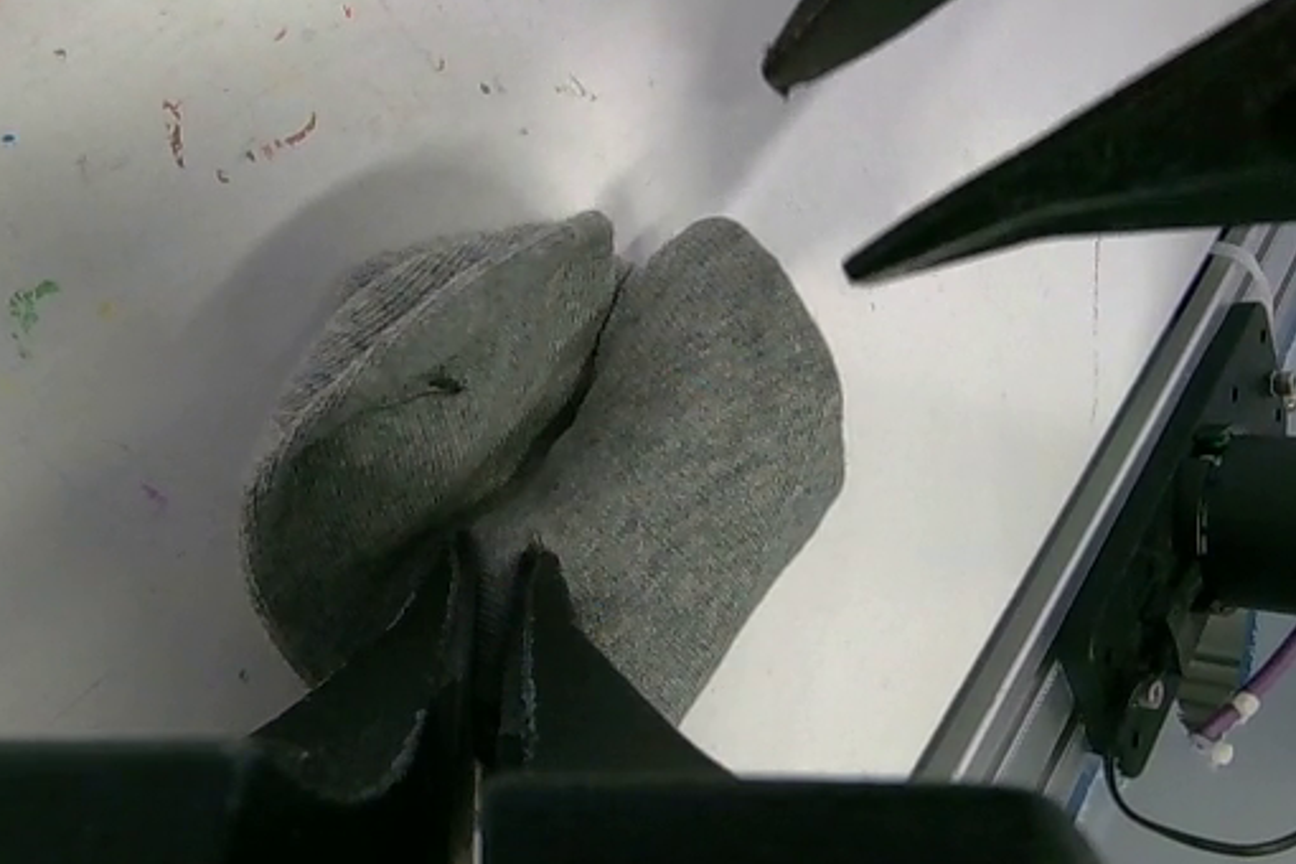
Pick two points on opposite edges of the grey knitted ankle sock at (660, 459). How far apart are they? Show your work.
Actual size ≈ 4.3 cm
Edges: (577, 409), (801, 545)
Size in the image = sqrt((801 - 577)^2 + (545 - 409)^2) = 262 px
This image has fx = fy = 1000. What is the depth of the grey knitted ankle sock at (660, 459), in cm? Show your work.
Distance from the camera = focal length * actual size / size in the image = 1000 * 4.3 / 262 = 16.4 cm
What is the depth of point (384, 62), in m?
0.157
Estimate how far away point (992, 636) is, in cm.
29.0
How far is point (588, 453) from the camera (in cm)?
15.5
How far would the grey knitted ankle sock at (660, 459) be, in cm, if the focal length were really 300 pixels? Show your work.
Distance from the camera = focal length * actual size / size in the image = 300 * 4.3 / 262 = 4.9 cm
